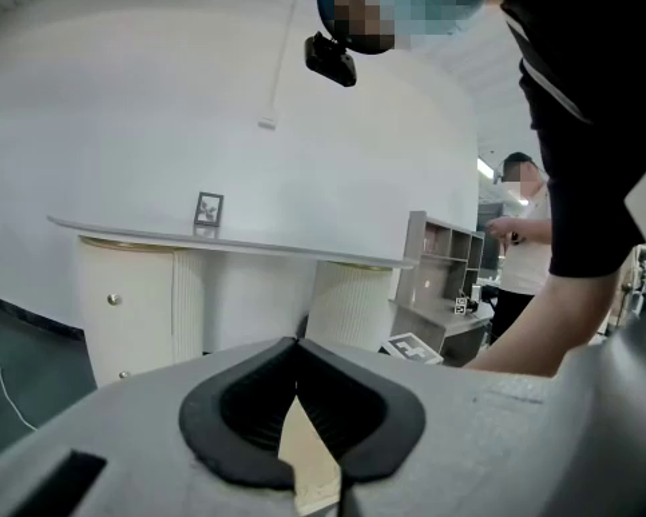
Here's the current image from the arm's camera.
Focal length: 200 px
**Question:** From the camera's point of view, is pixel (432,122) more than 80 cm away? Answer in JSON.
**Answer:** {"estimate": true}

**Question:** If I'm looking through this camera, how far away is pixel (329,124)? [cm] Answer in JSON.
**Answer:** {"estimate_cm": 100}

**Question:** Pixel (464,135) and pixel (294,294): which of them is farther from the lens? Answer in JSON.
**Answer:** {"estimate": "pixel (464,135)"}

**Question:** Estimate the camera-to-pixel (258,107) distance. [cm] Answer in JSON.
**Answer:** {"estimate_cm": 83}

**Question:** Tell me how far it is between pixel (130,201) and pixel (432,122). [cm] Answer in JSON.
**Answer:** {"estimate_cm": 210}

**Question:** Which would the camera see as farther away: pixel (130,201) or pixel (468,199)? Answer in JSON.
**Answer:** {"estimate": "pixel (468,199)"}

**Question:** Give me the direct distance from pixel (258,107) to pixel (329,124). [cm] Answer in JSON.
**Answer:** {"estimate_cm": 41}

